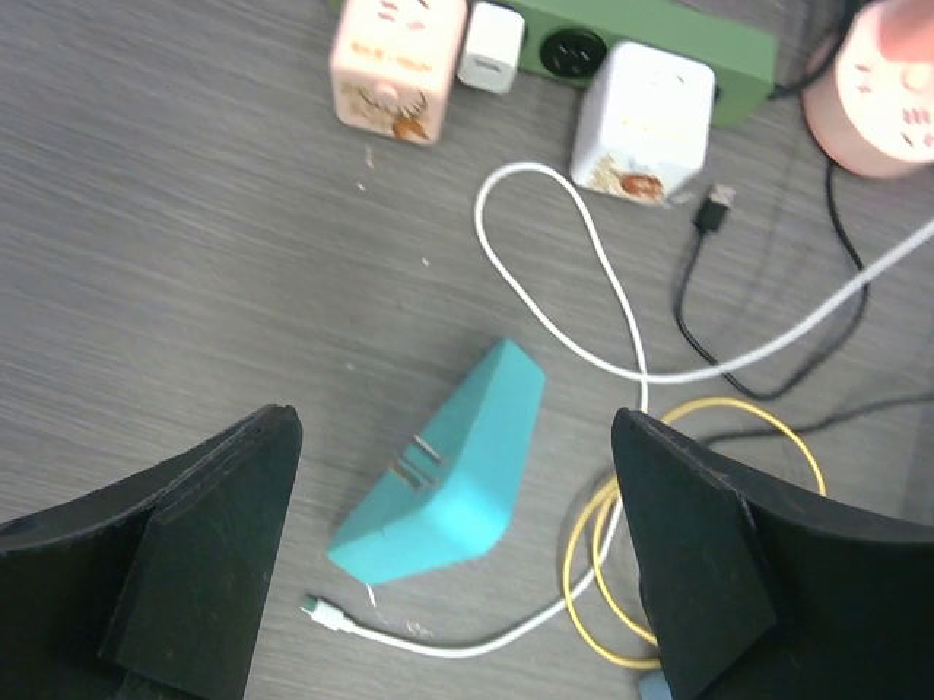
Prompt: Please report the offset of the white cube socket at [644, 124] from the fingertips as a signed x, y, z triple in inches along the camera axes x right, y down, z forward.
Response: [3.5, -5.2, 5.2]

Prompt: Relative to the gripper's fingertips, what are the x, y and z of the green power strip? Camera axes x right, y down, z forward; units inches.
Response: [2.4, -7.3, 5.7]

